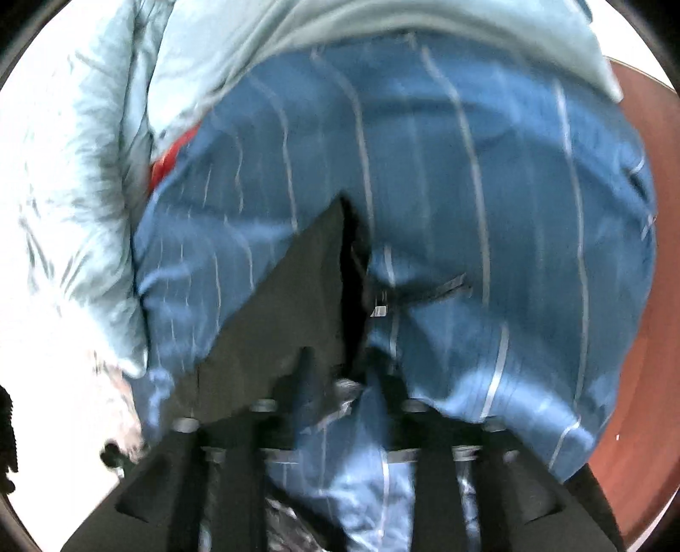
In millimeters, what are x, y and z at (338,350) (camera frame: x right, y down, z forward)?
(2, 36, 139)

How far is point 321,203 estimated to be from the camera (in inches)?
6.86

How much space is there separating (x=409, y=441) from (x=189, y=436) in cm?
6.7

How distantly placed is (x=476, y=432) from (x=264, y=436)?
2.63 inches

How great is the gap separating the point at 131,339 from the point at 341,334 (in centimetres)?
36.1

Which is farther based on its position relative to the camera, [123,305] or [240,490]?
[123,305]

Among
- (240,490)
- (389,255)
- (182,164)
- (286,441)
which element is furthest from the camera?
(182,164)

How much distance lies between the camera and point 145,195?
0.333 m

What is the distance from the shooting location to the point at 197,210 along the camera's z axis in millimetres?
240

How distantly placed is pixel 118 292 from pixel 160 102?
0.987 feet

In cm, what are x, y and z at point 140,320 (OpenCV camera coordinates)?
(-30.2, 5.5, 32.6)

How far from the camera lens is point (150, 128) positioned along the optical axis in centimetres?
30.3

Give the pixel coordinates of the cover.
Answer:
[488, 212]

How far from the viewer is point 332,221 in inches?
5.99

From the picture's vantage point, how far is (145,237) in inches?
11.74

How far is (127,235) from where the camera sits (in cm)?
29.9

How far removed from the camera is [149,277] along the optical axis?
30.9cm

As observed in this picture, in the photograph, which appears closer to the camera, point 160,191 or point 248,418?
point 248,418
